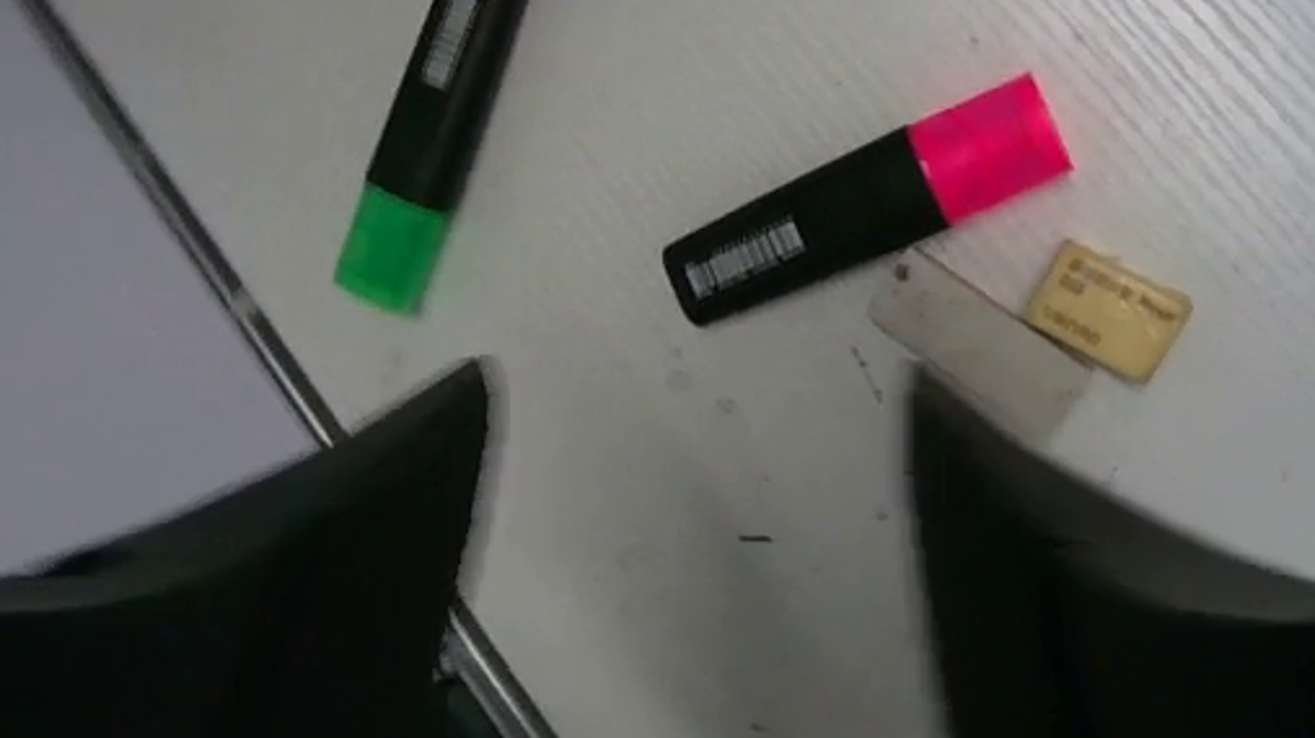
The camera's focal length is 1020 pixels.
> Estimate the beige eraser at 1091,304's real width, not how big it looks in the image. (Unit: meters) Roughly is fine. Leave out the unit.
0.02
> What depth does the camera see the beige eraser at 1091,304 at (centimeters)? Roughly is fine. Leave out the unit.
24
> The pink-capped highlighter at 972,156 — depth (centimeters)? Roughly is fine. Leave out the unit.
24
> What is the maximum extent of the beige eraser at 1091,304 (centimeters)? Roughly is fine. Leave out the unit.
3
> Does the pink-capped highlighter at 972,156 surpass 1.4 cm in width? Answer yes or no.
yes
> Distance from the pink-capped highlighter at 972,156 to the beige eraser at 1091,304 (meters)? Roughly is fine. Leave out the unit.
0.04
